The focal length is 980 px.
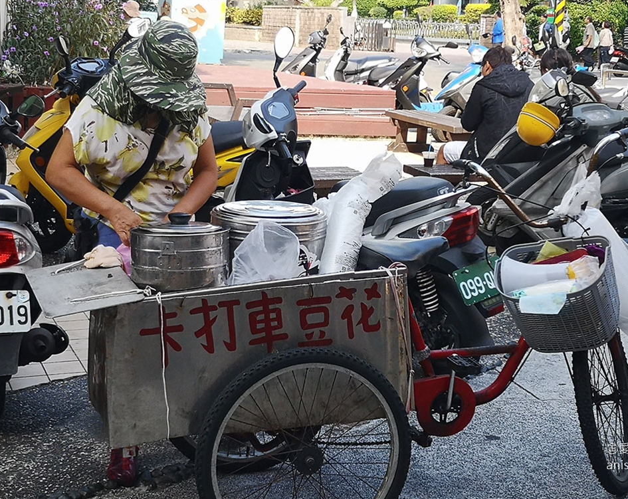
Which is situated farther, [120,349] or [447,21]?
[447,21]

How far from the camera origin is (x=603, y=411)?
11.9ft

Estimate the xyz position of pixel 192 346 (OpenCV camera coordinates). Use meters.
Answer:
(-0.35, 0.28, 2.85)

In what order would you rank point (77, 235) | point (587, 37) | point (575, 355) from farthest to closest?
point (587, 37)
point (77, 235)
point (575, 355)

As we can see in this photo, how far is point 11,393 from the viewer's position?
4.27 meters

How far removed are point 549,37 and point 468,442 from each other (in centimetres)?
1815

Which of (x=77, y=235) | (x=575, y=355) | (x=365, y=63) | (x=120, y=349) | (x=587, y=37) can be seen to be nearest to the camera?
(x=120, y=349)

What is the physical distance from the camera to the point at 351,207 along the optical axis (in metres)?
3.50

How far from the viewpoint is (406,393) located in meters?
3.17

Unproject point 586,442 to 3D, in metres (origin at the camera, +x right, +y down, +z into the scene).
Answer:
(0.93, 0.66, 3.41)

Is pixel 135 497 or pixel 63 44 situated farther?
pixel 63 44

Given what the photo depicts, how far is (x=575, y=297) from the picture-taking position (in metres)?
3.07

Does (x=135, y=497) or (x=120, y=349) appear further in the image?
(x=135, y=497)

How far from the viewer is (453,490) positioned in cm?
364

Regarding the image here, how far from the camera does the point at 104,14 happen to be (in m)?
11.6

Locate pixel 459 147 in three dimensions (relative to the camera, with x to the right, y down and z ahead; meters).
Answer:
(1.20, -0.84, 8.12)

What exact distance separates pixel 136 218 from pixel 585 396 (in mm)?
1673

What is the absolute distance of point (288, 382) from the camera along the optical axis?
2.93 m

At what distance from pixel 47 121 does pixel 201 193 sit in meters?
2.90

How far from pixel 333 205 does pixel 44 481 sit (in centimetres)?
143

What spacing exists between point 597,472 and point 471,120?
511cm

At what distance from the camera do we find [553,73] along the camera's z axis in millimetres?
6449

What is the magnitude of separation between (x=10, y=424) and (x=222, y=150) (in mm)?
2457
